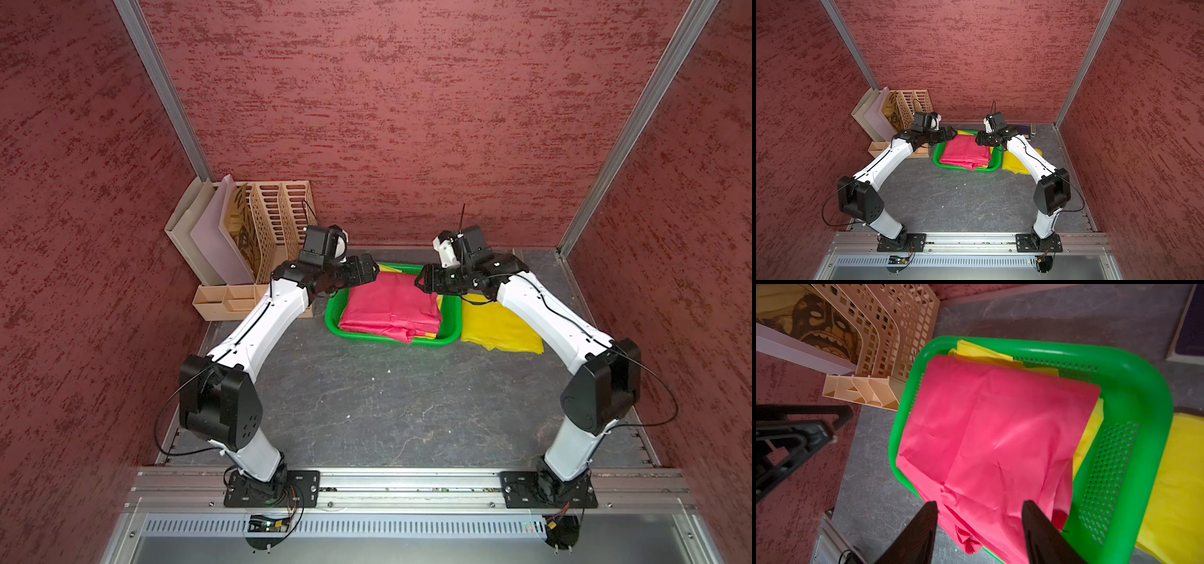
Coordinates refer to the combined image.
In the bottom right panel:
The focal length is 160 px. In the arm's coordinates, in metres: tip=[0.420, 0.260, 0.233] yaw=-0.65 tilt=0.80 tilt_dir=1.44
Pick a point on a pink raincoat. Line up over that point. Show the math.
Pink raincoat: pixel (986, 430)
Spot straight below the gripper: (1018, 486)
Gap right in the image ≈ -0.041 m
Gap up in the image ≈ 0.066 m
Image right, in the arm's axes = (cos(yaw), sin(yaw)) = (cos(-0.65), sin(-0.65)) = (0.796, -0.605)
Image up, in the arm's axes = (-sin(yaw), cos(yaw)) = (0.605, 0.796)
Move = gap right × image right + gap up × image up = -0.041 × (0.796, -0.605) + 0.066 × (0.605, 0.796) = (0.007, 0.077) m
Target = tip + move = (0.420, 0.260) + (0.007, 0.077) = (0.427, 0.337) m
Length of the move = √(0.007² + 0.077²) = 0.077 m
Lined up already (within 0.02 m)? 0.077 ≥ 0.02, so no
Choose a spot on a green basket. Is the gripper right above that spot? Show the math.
Green basket: pixel (1144, 393)
Spot straight below the gripper: (1018, 486)
Gap right in the image ≈ 0.130 m
Gap up in the image ≈ 0.091 m
Image right, in the arm's axes = (cos(yaw), sin(yaw)) = (cos(-0.65), sin(-0.65)) = (0.796, -0.605)
Image up, in the arm's axes = (-sin(yaw), cos(yaw)) = (0.605, 0.796)
Move = gap right × image right + gap up × image up = 0.130 × (0.796, -0.605) + 0.091 × (0.605, 0.796) = (0.159, -0.006) m
Target = tip + move = (0.420, 0.260) + (0.159, -0.006) = (0.579, 0.254) m
Length of the move = √(0.159² + (-0.006)²) = 0.159 m
Lined up (within 0.02 m)? 0.159 ≥ 0.02, so no
